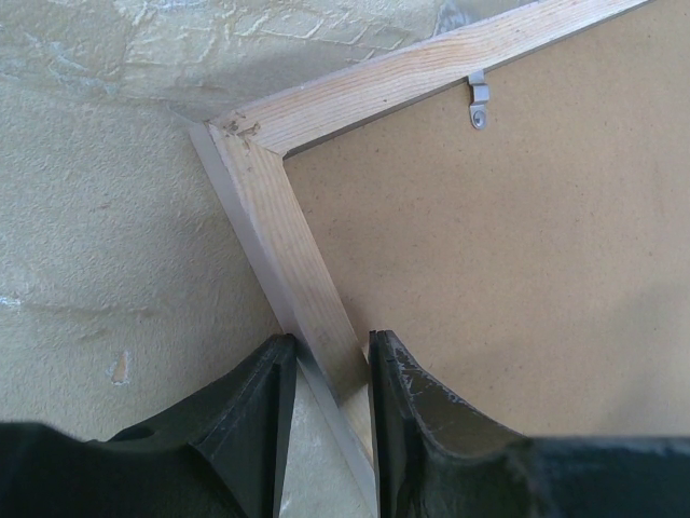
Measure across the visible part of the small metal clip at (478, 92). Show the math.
Physical size: about 2.1 cm
Edges: (477, 71), (481, 128)
Apparent size = sqrt((481 - 477)^2 + (128 - 71)^2) = 57 px
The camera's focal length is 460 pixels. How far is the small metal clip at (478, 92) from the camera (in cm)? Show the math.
Distance from the camera = focal length * physical size / apparent size = 460 * 2.1 / 57 = 16.9 cm
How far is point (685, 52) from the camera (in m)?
0.252
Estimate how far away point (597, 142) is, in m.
0.220
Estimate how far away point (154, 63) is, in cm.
12.8
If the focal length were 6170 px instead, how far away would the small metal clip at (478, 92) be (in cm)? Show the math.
Distance from the camera = focal length * physical size / apparent size = 6170 * 2.1 / 57 = 227.3 cm
